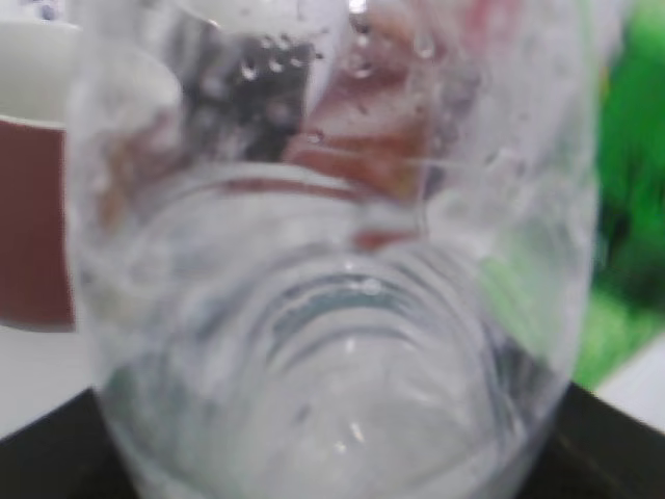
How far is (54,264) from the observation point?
0.542ft

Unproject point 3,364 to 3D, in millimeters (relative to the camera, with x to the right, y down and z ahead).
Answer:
(-110, 44, 171)

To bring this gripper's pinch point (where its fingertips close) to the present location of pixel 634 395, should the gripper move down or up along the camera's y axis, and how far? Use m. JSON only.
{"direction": "down", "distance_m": 0.058}

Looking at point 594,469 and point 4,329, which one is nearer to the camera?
point 594,469

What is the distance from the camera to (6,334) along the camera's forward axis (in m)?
0.180

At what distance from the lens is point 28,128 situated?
5.57 inches

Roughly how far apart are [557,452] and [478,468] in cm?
3.7

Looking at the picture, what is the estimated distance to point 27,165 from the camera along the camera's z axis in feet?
0.478

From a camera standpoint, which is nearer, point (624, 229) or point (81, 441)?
point (81, 441)

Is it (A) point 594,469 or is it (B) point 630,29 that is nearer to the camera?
(A) point 594,469

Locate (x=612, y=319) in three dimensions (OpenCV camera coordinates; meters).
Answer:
(0.076, 0.024, 0.141)

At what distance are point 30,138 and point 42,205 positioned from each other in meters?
0.021

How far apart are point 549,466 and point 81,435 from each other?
62 mm

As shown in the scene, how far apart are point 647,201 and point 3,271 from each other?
18.4 centimetres

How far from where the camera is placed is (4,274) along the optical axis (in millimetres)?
162

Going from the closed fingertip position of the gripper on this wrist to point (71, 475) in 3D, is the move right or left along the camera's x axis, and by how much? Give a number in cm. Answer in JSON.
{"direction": "left", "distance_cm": 2.9}

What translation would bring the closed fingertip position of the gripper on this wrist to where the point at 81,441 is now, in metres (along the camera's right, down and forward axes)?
(-0.032, 0.002, -0.054)

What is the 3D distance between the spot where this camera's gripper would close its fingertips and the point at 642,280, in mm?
82

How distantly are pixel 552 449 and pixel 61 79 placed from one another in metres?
0.213

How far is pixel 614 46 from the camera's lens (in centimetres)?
12.9

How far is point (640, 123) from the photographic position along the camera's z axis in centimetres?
12.0

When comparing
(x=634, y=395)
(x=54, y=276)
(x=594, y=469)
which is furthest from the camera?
(x=634, y=395)

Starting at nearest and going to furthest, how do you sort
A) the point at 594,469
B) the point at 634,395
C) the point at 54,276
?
the point at 594,469, the point at 54,276, the point at 634,395

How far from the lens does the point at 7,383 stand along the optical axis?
16.7 centimetres

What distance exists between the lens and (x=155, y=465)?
0.083 metres

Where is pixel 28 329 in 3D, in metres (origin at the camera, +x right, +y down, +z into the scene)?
(-0.109, 0.035, 0.184)

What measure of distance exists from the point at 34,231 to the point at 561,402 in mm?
150
